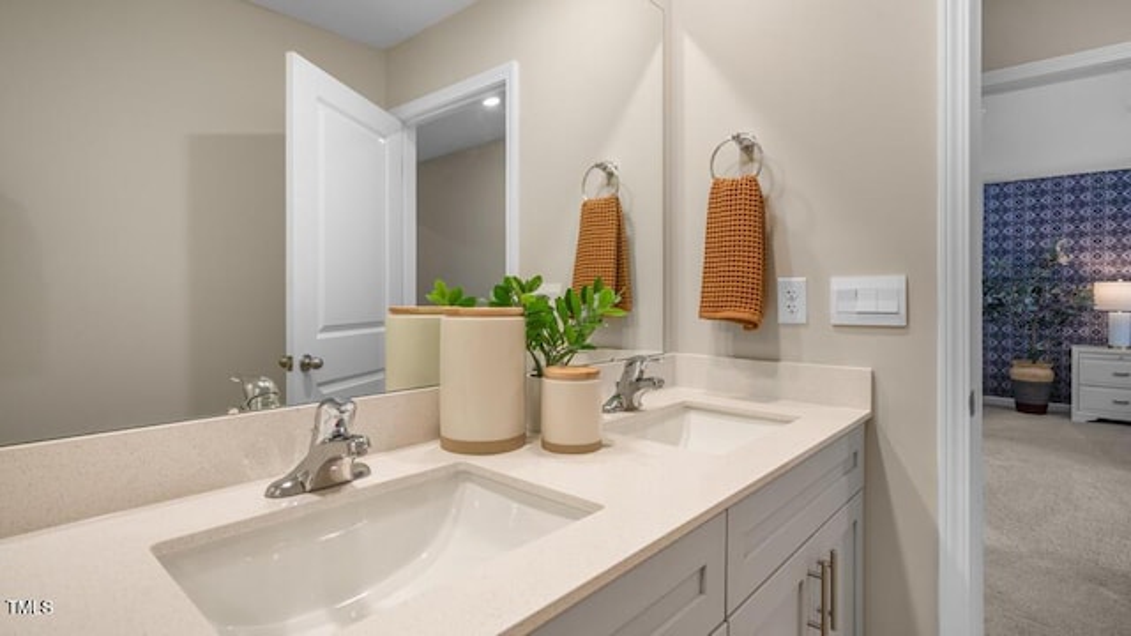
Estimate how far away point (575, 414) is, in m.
0.930
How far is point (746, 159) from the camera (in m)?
1.409
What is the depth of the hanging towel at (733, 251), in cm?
135.0
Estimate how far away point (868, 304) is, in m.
1.254
